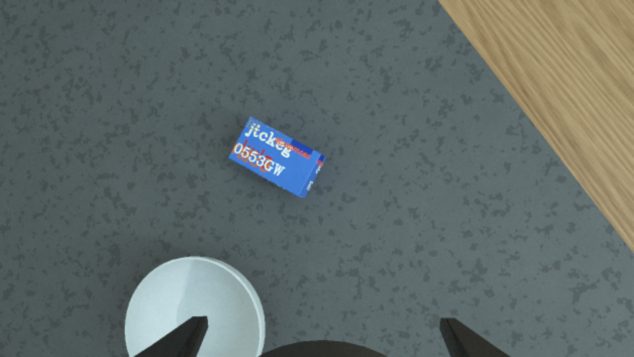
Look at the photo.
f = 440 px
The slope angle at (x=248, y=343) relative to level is 36°.
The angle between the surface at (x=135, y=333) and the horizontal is 81°.
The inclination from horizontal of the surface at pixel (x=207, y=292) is 0°.
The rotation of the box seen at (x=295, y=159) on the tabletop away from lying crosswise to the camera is 29°.
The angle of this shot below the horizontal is 79°.
